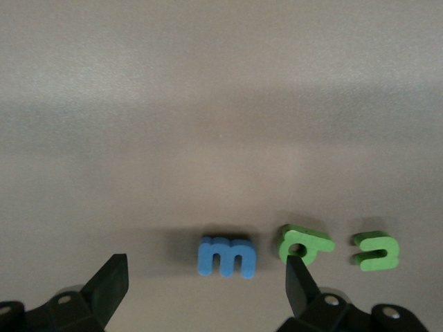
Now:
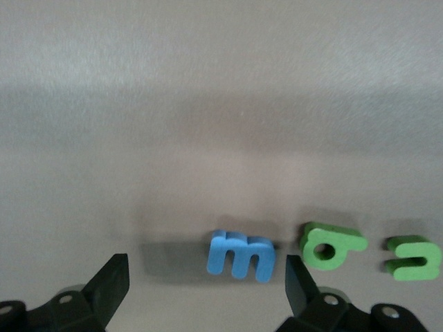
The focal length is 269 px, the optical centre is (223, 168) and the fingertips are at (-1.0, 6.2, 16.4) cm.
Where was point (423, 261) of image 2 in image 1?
[384, 252]
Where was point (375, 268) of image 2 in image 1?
[345, 262]
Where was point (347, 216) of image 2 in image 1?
[318, 218]
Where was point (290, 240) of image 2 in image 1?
[268, 240]
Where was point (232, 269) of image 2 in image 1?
[220, 269]
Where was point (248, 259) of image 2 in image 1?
[233, 259]
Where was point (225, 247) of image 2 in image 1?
[211, 251]
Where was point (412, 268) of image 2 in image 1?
[375, 259]
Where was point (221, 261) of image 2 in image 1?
[209, 264]
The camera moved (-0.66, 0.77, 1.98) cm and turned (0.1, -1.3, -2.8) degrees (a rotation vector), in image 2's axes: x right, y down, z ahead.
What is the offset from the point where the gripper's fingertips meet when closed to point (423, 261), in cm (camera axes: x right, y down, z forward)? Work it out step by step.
In image 1: (384, 252)
Lens distortion: small
Without the rotation = (384, 252) rotated by (-0.1, 1.3, 2.8) degrees = (388, 262)
Disparity in x = 388 - 423 = -35 px
Pixels from centre = 388 - 223 = 165 px
Depth = (focal length * move right - pixels from centre * move ahead) / disparity = (269 * (-0.66) - 165 * 1.98) / (-35) = (-177.54 - 326.7) / (-35) = -504.24 / (-35) = 14.4 cm
Right of the camera = (x - centre x) * depth / focal length = (423 - 223) * 14.4 / 269 = 10.7 cm
Down from the camera = (y - centre y) * depth / focal length = (261 - 168) * 14.4 / 269 = 5.0 cm
Offset = (right, down, depth) - fingertips = (10.7, 5.0, 14.4) - (-1.0, 6.2, 16.4) = (11.7, -1.2, -2.0) cm
If I closed now, would that point be between the fingertips? no
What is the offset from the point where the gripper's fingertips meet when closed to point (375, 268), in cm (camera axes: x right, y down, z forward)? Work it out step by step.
In image 1: (345, 262)
Lens distortion: small
Without the rotation = (345, 262) rotated by (-0.1, 1.3, 2.8) degrees = (348, 270)
Disparity in x = 348 - 375 = -27 px
Pixels from centre = 348 - 223 = 125 px
Depth = (focal length * move right - pixels from centre * move ahead) / disparity = (269 * (-0.66) - 125 * 1.98) / (-27) = (-177.54 - 247.5) / (-27) = -425.04 / (-27) = 15.7 cm
Right of the camera = (x - centre x) * depth / focal length = (375 - 223) * 15.7 / 269 = 8.9 cm
Down from the camera = (y - centre y) * depth / focal length = (268 - 168) * 15.7 / 269 = 5.8 cm
Offset = (right, down, depth) - fingertips = (8.9, 5.8, 15.7) - (-1.0, 6.2, 16.4) = (9.9, -0.4, -0.7) cm
If I closed now, would that point be between the fingertips? no
